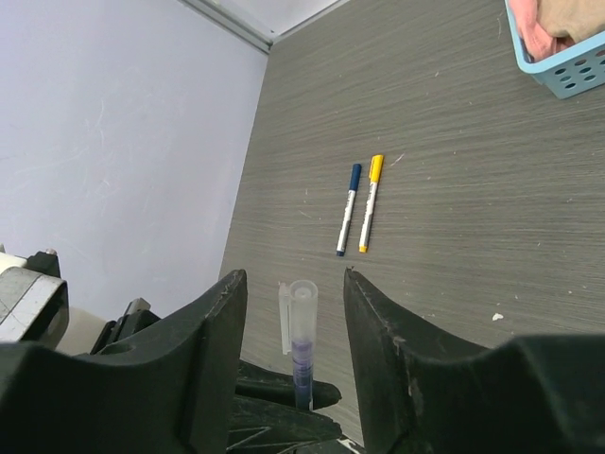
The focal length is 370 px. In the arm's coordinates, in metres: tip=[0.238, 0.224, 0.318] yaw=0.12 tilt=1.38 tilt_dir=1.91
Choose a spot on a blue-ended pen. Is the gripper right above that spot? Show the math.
Blue-ended pen: pixel (355, 174)
Going straight down, the gripper lands at: (546, 339)
Gap right in the picture ≈ -0.190 m
Gap up in the picture ≈ 0.257 m
Picture right, in the arm's axes = (cos(yaw), sin(yaw)) = (cos(0.12), sin(0.12)) = (0.993, 0.120)
Picture up, in the arm's axes = (-sin(yaw), cos(yaw)) = (-0.120, 0.993)
Move = gap right × picture right + gap up × picture up = -0.190 × (0.993, 0.120) + 0.257 × (-0.120, 0.993) = (-0.220, 0.232) m
New position = tip + move = (0.238, 0.224) + (-0.220, 0.232) = (0.018, 0.456) m
Length of the move = √((-0.220)² + 0.232²) = 0.320 m
Lined up (within 0.02 m)? 0.320 ≥ 0.02, so no
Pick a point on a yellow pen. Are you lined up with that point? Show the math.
Yellow pen: pixel (376, 161)
Going straight down, the gripper lands at: (546, 339)
Gap right in the picture ≈ -0.148 m
Gap up in the picture ≈ 0.258 m
Picture right, in the arm's axes = (cos(yaw), sin(yaw)) = (cos(0.12), sin(0.12)) = (0.993, 0.120)
Picture up, in the arm's axes = (-sin(yaw), cos(yaw)) = (-0.120, 0.993)
Move = gap right × picture right + gap up × picture up = -0.148 × (0.993, 0.120) + 0.258 × (-0.120, 0.993) = (-0.178, 0.238) m
New position = tip + move = (0.238, 0.224) + (-0.178, 0.238) = (0.060, 0.462) m
Length of the move = √((-0.178)² + 0.238²) = 0.297 m
Lined up (within 0.02 m)? 0.297 ≥ 0.02, so no
